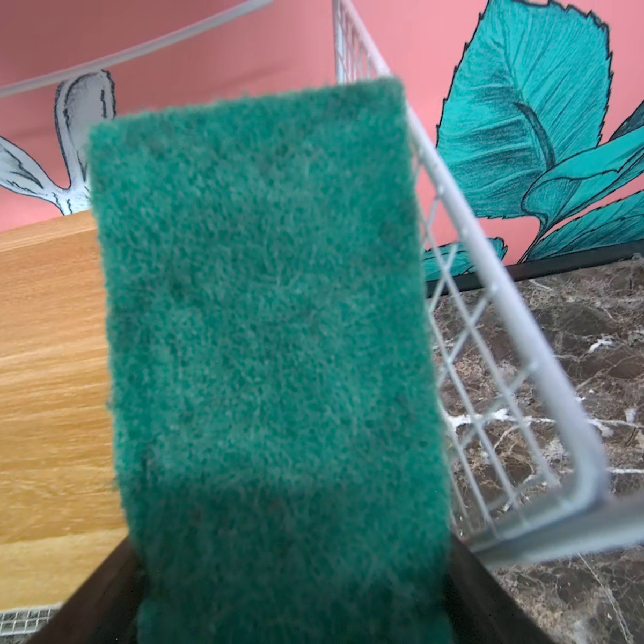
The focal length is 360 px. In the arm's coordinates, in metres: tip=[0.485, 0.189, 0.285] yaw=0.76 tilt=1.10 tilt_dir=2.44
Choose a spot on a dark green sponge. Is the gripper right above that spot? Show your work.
Dark green sponge: at (265, 334)
Spot straight below the gripper: (293, 548)
Error right in the image: about 0.007 m (measured parallel to the ground, though from here the point appears left of the landing spot)
Error up in the image: about 0.026 m
Image right, in the arm's axes = (cos(yaw), sin(yaw)) = (cos(0.76), sin(0.76)) = (0.725, 0.689)
Image up, in the arm's axes = (-sin(yaw), cos(yaw)) = (-0.689, 0.725)
Move = error right * image right + error up * image up = 0.007 * (0.725, 0.689) + 0.026 * (-0.689, 0.725) = (-0.013, 0.024) m
New position = tip + move = (0.485, 0.189) + (-0.013, 0.024) = (0.472, 0.213) m
Length of the move = sqrt((-0.013)^2 + 0.024^2) = 0.027 m
Lined up (within 0.02 m)? 0.027 >= 0.02, so no
